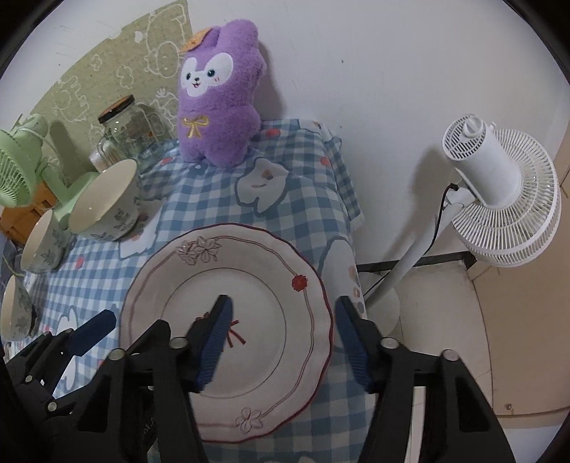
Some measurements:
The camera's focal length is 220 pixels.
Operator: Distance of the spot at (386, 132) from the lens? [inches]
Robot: 14.5 inches.
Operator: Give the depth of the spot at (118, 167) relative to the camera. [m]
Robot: 0.231 meters.
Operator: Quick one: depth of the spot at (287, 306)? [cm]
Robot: 16.4 centimeters.
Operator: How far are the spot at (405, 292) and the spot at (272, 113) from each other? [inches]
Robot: 35.5 inches.
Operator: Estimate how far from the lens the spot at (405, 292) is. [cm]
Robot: 86.9 centimeters.
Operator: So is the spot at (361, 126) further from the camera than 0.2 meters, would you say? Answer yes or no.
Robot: Yes.
